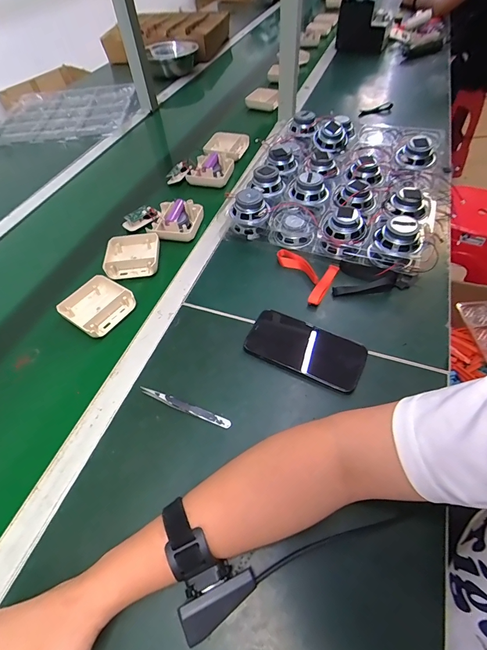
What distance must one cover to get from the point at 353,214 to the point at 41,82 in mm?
2603

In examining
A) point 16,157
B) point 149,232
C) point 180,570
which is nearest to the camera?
point 180,570

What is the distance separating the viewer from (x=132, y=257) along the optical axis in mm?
609

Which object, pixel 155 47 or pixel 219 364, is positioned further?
pixel 155 47

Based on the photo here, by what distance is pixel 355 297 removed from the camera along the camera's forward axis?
52.2 cm

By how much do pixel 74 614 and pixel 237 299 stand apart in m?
0.41

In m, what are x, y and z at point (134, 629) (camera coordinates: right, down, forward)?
(-0.099, 0.277, 0.300)

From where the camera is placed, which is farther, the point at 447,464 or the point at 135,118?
the point at 135,118

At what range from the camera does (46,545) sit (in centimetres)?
34.1

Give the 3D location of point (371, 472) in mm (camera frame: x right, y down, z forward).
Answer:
(114, 132, 297)

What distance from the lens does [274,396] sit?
436 mm

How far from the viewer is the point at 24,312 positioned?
23.73 inches

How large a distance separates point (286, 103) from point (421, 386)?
794 millimetres

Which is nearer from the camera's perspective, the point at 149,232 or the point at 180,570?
the point at 180,570

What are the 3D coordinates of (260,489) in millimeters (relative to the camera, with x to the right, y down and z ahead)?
(15, 154, 309)

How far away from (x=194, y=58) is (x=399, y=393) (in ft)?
4.32

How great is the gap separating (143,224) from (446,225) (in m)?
0.57

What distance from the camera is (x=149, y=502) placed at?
0.37 metres

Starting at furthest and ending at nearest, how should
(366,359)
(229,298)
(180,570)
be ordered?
(229,298) → (366,359) → (180,570)

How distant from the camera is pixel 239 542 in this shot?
0.30 metres

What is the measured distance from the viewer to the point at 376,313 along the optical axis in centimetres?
49.5

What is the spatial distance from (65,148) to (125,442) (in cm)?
88.1

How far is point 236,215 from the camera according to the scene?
592 millimetres
